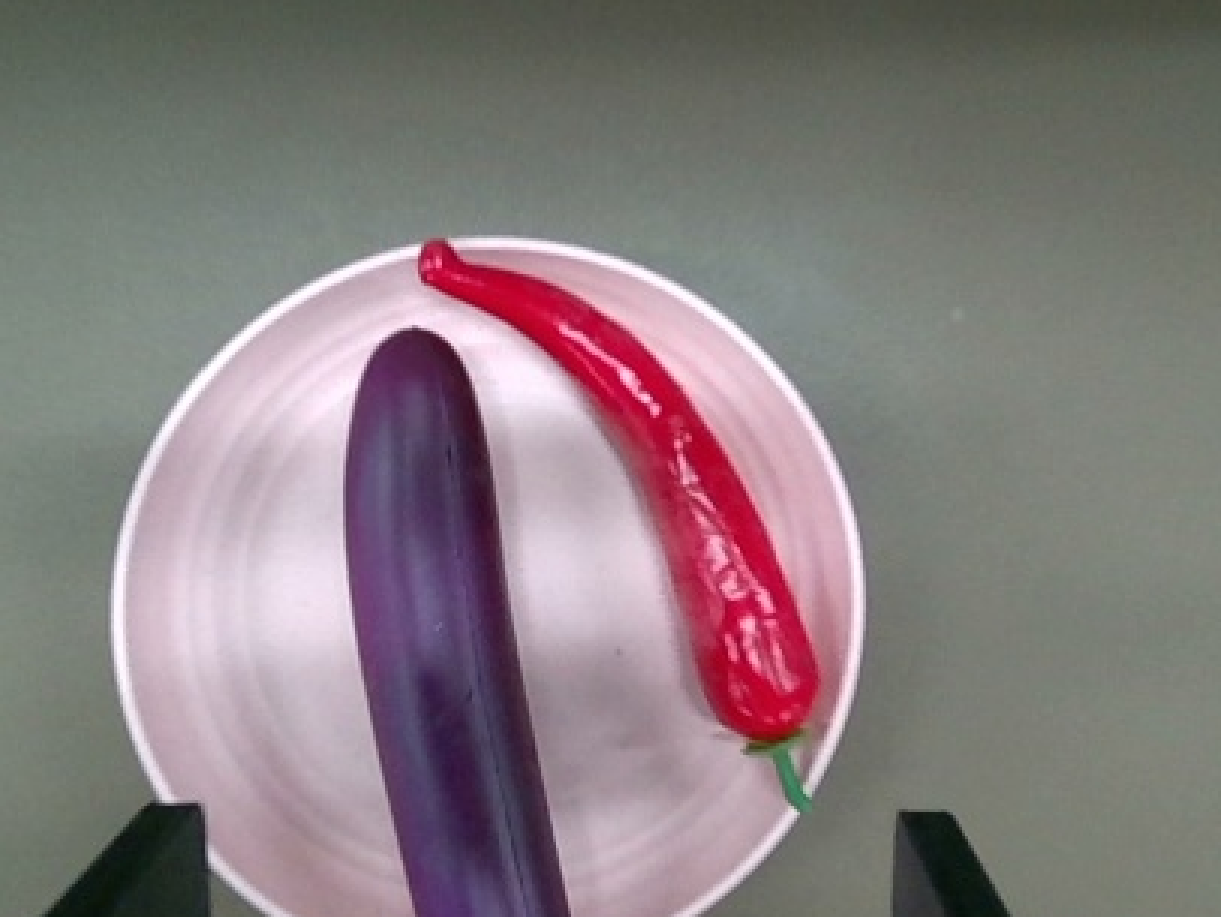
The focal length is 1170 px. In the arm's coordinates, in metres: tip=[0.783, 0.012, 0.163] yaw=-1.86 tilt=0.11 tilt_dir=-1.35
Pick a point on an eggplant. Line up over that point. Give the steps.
Eggplant: at (446, 653)
Where the gripper would land: (539, 591)
Error right in the picture ≈ -0.023 m
Error up in the picture ≈ -0.004 m
Picture right, in the arm's axes = (cos(yaw), sin(yaw)) = (cos(-1.86), sin(-1.86)) = (-0.285, -0.958)
Picture up, in the arm's axes = (-sin(yaw), cos(yaw)) = (0.958, -0.285)
Move = error right × picture right + error up × picture up = -0.023 × (-0.285, -0.958) + (-0.004) × (0.958, -0.285) = (0.003, 0.023) m
Goal = tip + move = (0.783, 0.012) + (0.003, 0.023) = (0.786, 0.035) m
Length of the move = √(0.003² + 0.023²) = 0.023 m
Lined up before moving (within 0.02 m)? 0.023 ≥ 0.02, so no
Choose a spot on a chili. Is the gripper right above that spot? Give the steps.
Chili: at (666, 485)
Where the gripper would land: (539, 591)
Error right in the picture ≈ 0.036 m
Error up in the picture ≈ 0.030 m
Picture right, in the arm's axes = (cos(yaw), sin(yaw)) = (cos(-1.86), sin(-1.86)) = (-0.285, -0.958)
Picture up, in the arm's axes = (-sin(yaw), cos(yaw)) = (0.958, -0.285)
Move = error right × picture right + error up × picture up = 0.036 × (-0.285, -0.958) + 0.030 × (0.958, -0.285) = (0.018, -0.043) m
Goal = tip + move = (0.783, 0.012) + (0.018, -0.043) = (0.801, -0.031) m
Length of the move = √(0.018² + (-0.043)²) = 0.047 m
Lined up (within 0.02 m)? 0.047 ≥ 0.02, so no
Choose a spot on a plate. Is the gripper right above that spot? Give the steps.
Plate: at (245, 563)
Where the gripper would land: (539, 591)
Error right in the picture ≈ -0.081 m
Error up in the picture ≈ 0.011 m
Picture right, in the arm's axes = (cos(yaw), sin(yaw)) = (cos(-1.86), sin(-1.86)) = (-0.285, -0.958)
Picture up, in the arm's axes = (-sin(yaw), cos(yaw)) = (0.958, -0.285)
Move = error right × picture right + error up × picture up = -0.081 × (-0.285, -0.958) + 0.011 × (0.958, -0.285) = (0.034, 0.074) m
Goal = tip + move = (0.783, 0.012) + (0.034, 0.074) = (0.817, 0.086) m
Length of the move = √(0.034² + 0.074²) = 0.081 m
Lined up (within 0.02 m)? 0.081 ≥ 0.02, so no
